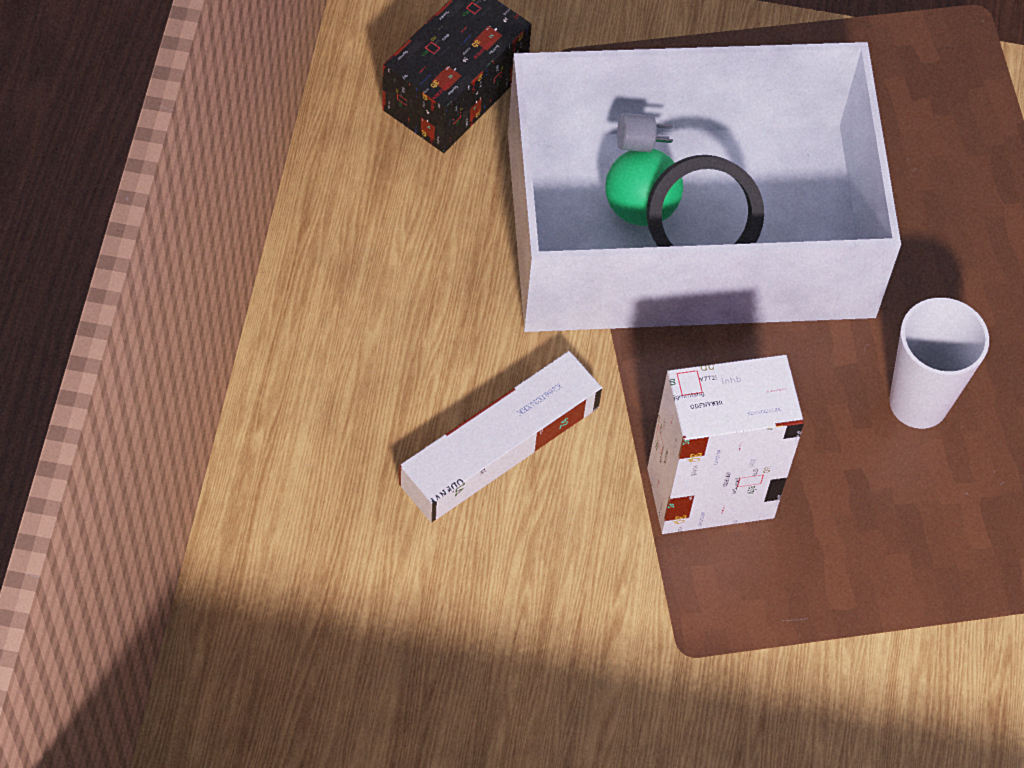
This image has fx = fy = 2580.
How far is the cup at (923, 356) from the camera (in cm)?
212.3
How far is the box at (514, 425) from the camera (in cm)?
214.0
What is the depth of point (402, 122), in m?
2.263
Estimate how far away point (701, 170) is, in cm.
225.3
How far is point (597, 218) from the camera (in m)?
2.225
